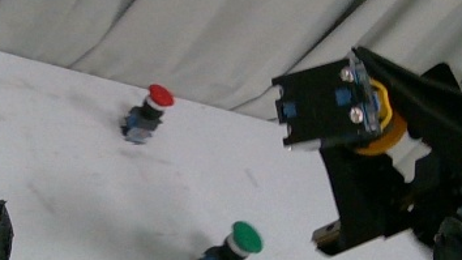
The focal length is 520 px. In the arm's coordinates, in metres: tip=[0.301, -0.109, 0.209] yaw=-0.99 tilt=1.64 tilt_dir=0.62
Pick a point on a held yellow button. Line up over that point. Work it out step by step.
Held yellow button: pixel (363, 114)
Where the gripper would land: below the image
Offset right in the image ≈ 0.069 m
Offset up in the image ≈ 0.095 m
Image right, in the arm's axes = (cos(yaw), sin(yaw)) = (cos(-0.99), sin(-0.99)) = (0.549, -0.836)
Image up, in the arm's axes = (-sin(yaw), cos(yaw)) = (0.836, 0.549)
Move = offset right · image right + offset up · image up = 0.069 · (0.549, -0.836) + 0.095 · (0.836, 0.549) = (0.117, -0.006) m
Goal = tip + move = (0.301, -0.109) + (0.117, -0.006) = (0.418, -0.115) m
Length of the move = √(0.117² + (-0.006)²) = 0.117 m
Lined up to begin with (within 0.02 m)? 0.117 ≥ 0.02, so no
